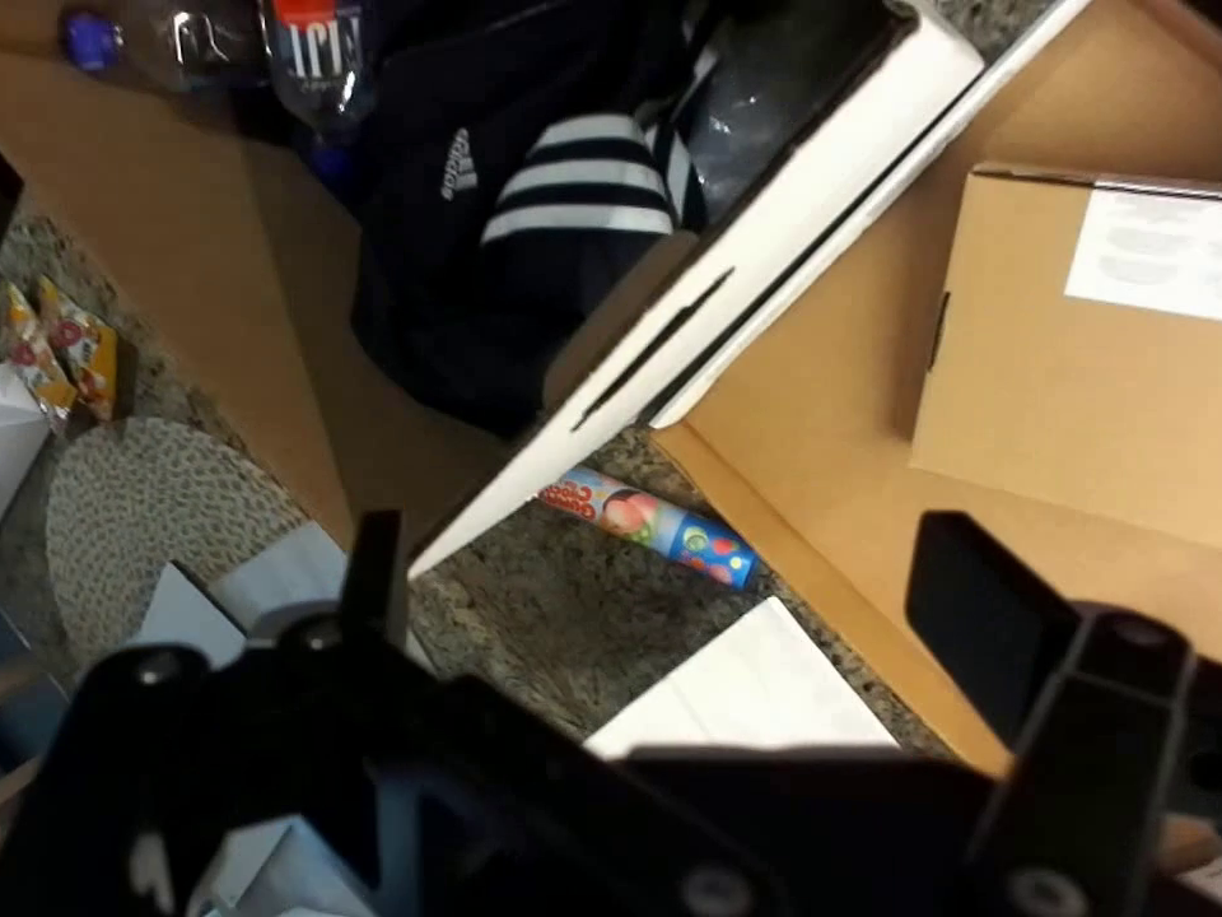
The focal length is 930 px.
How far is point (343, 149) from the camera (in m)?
0.570
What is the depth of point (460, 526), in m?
0.408
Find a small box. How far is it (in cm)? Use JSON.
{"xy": [1110, 405], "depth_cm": 44.7}
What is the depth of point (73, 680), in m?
0.898
